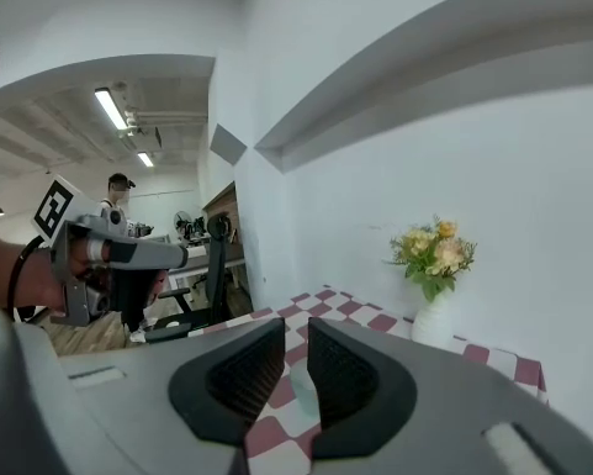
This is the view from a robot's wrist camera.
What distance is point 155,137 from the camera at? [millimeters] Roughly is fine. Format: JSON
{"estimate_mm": 2911}
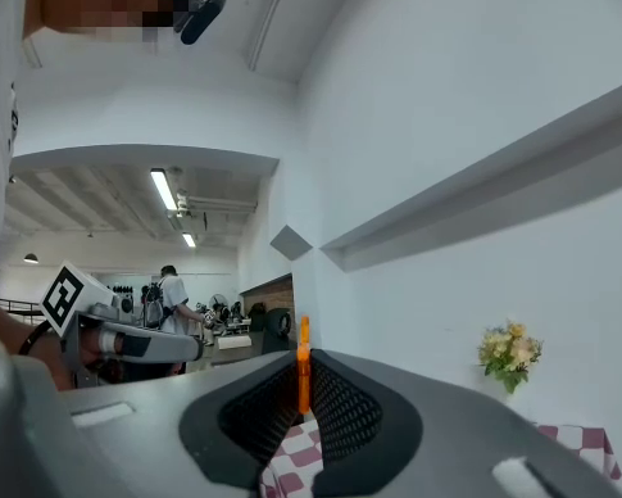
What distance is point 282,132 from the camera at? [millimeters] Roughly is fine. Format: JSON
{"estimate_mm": 1350}
